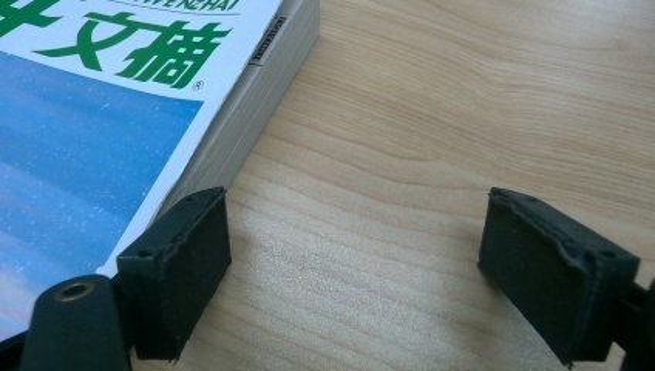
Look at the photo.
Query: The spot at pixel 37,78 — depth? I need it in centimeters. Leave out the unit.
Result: 11.3
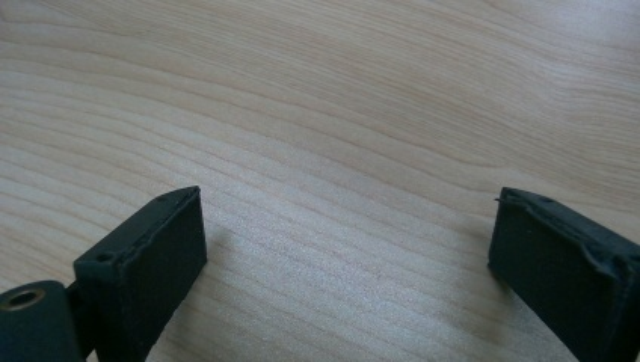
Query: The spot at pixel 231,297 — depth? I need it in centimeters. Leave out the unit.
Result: 9.4
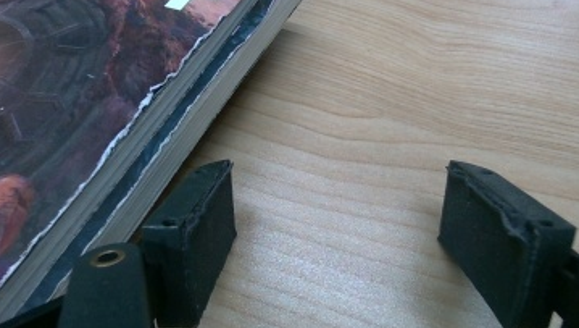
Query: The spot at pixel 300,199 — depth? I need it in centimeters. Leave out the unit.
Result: 11.2
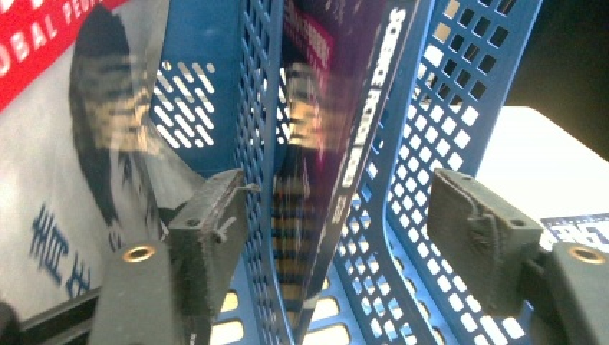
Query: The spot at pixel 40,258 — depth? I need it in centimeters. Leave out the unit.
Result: 8.1
